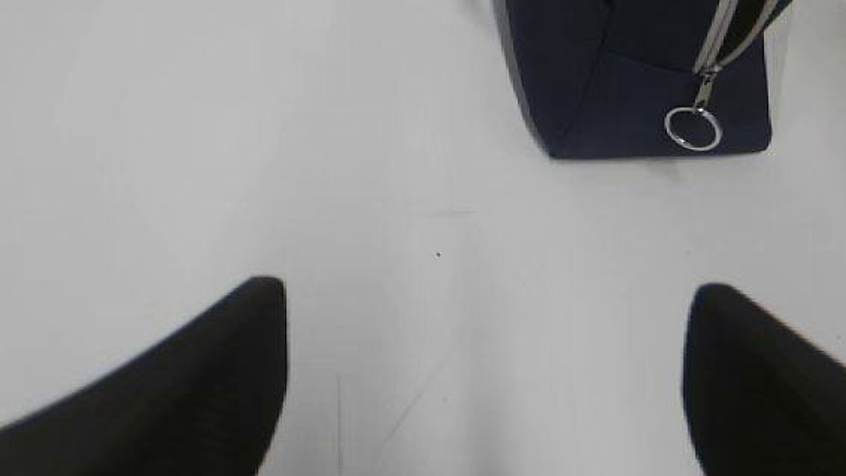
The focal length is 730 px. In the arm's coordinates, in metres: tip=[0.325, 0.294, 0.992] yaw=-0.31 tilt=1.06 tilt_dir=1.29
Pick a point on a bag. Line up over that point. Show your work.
Bag: pixel (642, 0)
Where the gripper would land: below the image
Offset right in the image ~ 0.070 m
Offset up in the image ~ 0.230 m
Image right, in the arm's axes = (cos(yaw), sin(yaw)) = (cos(-0.31), sin(-0.31)) = (0.952, -0.305)
Image up, in the arm's axes = (-sin(yaw), cos(yaw)) = (0.305, 0.952)
Move = offset right * image right + offset up * image up = 0.070 * (0.952, -0.305) + 0.230 * (0.305, 0.952) = (0.137, 0.198) m
Target = tip + move = (0.325, 0.294) + (0.137, 0.198) = (0.462, 0.492) m
Length of the move = sqrt(0.137**2 + 0.198**2) = 0.241 m
Lined up before the move (within 0.02 m)? 0.241 >= 0.02, so no
